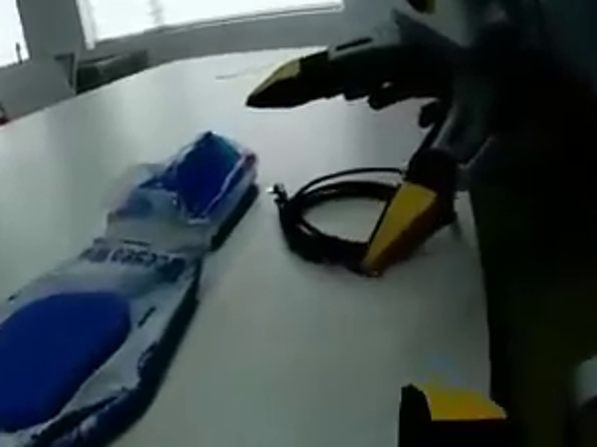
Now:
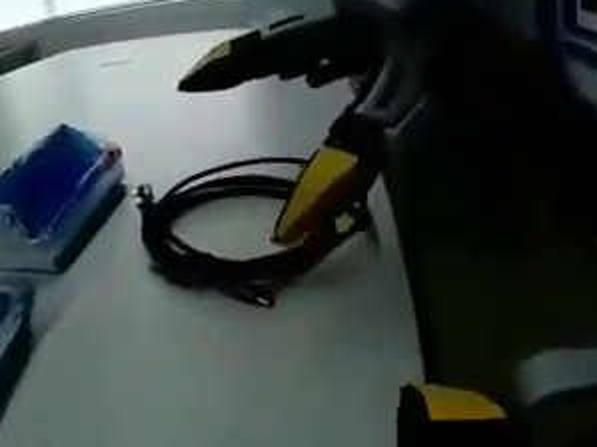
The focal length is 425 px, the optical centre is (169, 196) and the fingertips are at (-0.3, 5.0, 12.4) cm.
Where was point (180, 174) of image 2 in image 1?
[308, 177]
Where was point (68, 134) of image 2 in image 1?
[213, 140]
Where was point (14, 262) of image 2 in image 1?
[175, 240]
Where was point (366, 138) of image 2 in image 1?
[441, 174]
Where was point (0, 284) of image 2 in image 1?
[174, 252]
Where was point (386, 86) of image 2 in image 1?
[456, 123]
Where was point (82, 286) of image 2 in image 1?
[234, 260]
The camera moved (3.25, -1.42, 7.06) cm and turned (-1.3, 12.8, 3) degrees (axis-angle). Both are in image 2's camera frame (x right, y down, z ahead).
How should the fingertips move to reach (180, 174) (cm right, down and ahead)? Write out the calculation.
Same point in image 1: (308, 177)
Lens distortion: too large to triangulate
Estimated depth ≈ 36.8 cm
Right of the camera = (x − centre x) × depth ÷ focal length = (180 − 169) × 36.8 ÷ 425 = 1.0 cm
Down from the camera = (y − centre y) × depth ÷ focal length = (174 − 196) × 36.8 ÷ 425 = -1.9 cm
Offset = (right, down, depth) − fingertips = (1.0, -1.9, 36.8) − (-0.3, 5.0, 12.4) = (1.3, -6.9, 24.4) cm
Between the fingers? no
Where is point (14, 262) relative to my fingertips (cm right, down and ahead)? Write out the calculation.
Same point in image 1: (175, 240)
Lens distortion: too large to triangulate
Estimated depth ≈ 26.4 cm
Right of the camera ≈ -10.1 cm
Down from the camera ≈ 4.3 cm
Offset = (right, down, depth) − fingertips = (-10.1, 4.3, 26.4) − (-0.3, 5.0, 12.4) = (-9.8, -0.7, 14.0) cm
Between the fingers? no
